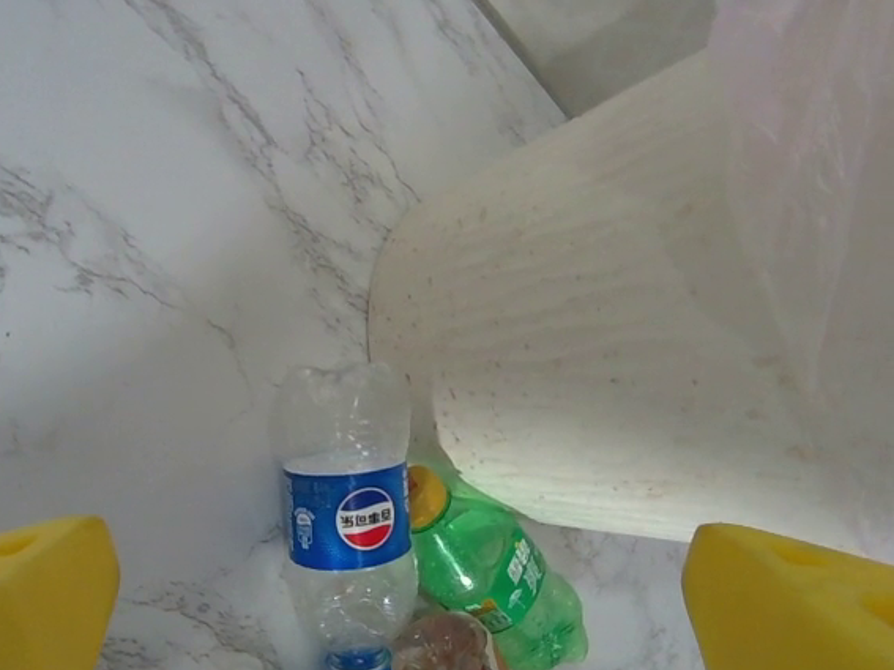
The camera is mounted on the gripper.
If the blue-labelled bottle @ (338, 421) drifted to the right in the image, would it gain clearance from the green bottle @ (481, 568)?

no

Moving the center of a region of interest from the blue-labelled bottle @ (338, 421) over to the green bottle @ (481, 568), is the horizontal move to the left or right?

right

